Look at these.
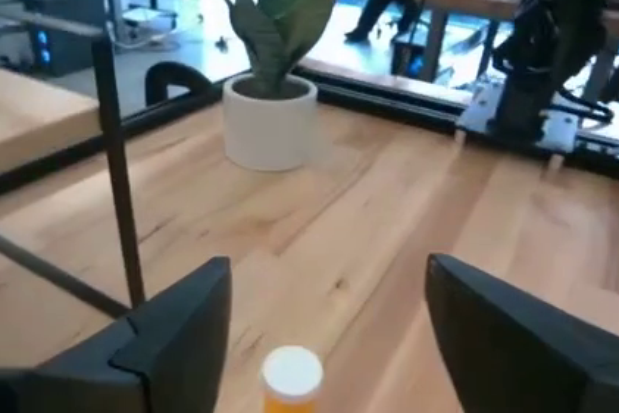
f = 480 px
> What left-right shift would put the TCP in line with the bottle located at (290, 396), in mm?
left by 8 mm
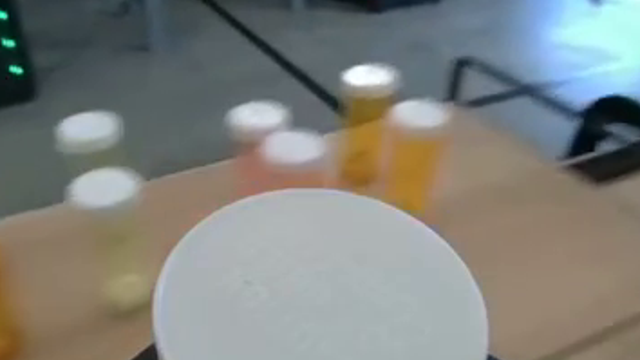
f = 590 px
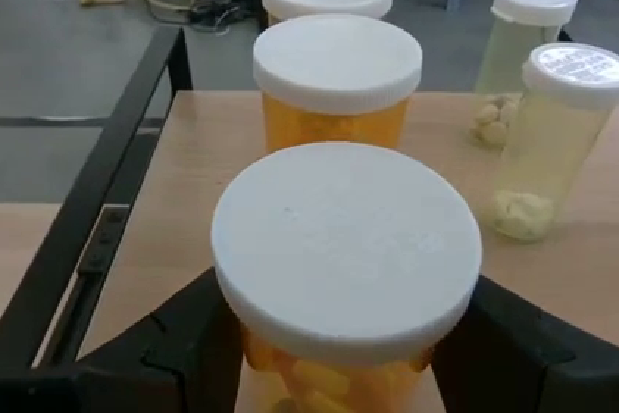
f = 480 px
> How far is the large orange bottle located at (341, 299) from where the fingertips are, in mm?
40 mm
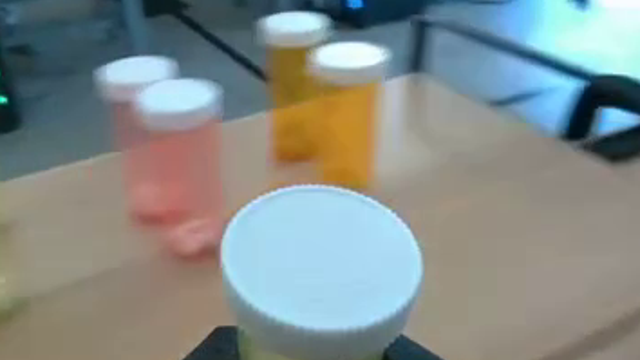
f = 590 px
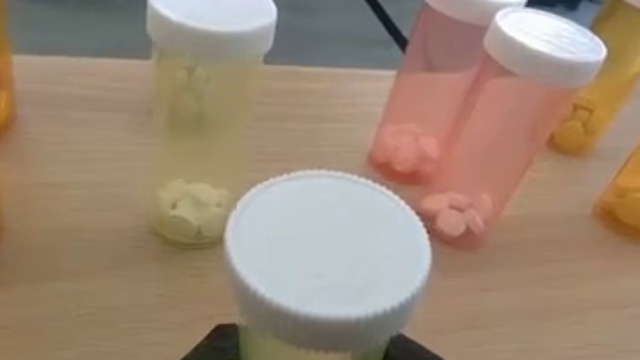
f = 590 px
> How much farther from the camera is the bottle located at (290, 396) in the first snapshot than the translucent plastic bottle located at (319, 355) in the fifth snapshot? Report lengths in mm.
120 mm
